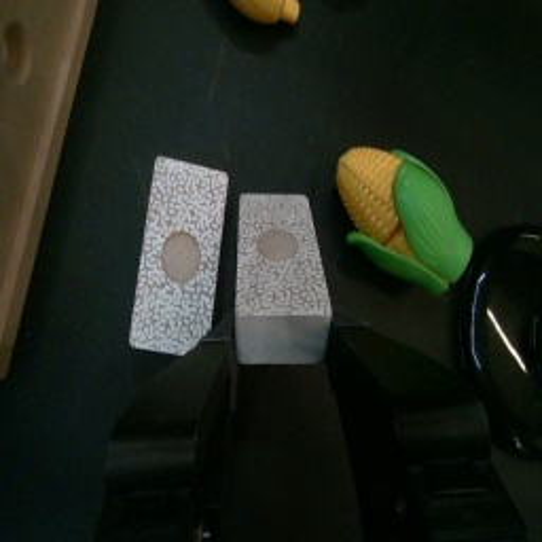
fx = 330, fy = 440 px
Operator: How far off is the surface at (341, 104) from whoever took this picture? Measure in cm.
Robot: 21.1 cm
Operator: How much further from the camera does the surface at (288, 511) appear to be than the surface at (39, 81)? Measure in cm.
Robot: 3.1 cm
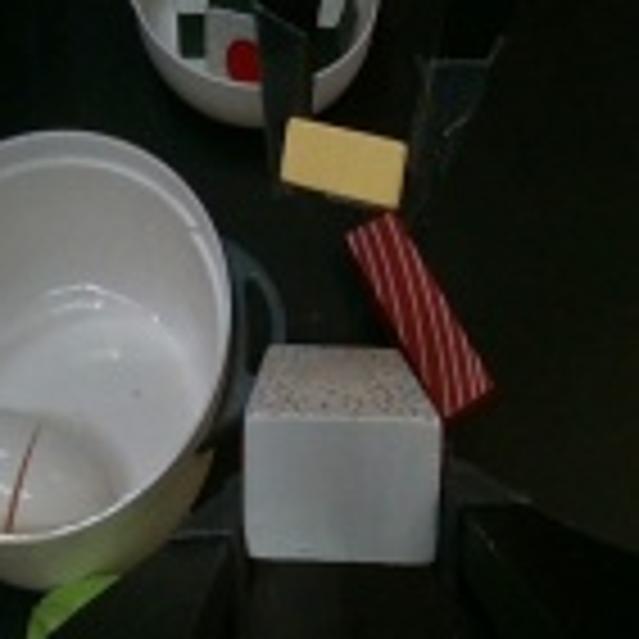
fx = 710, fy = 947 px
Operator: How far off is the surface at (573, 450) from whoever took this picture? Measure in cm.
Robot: 29.1 cm
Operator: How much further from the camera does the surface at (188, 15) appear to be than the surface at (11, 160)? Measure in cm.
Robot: 8.8 cm
